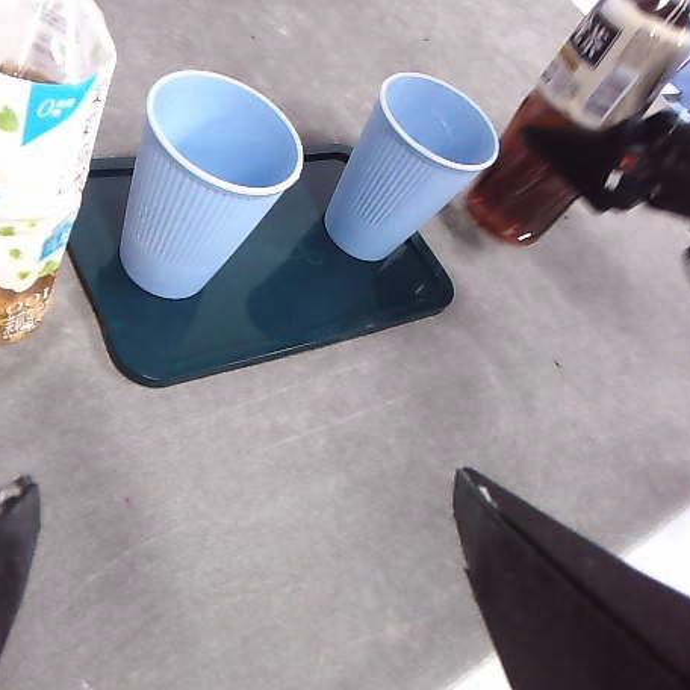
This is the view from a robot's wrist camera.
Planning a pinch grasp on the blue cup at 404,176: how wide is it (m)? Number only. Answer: 0.071
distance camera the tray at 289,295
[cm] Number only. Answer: 44.4
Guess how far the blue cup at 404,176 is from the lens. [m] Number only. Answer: 0.417
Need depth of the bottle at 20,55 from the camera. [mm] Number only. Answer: 235
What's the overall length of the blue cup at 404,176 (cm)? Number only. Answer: 12.1
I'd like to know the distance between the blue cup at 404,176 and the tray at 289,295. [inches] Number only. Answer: 4.0
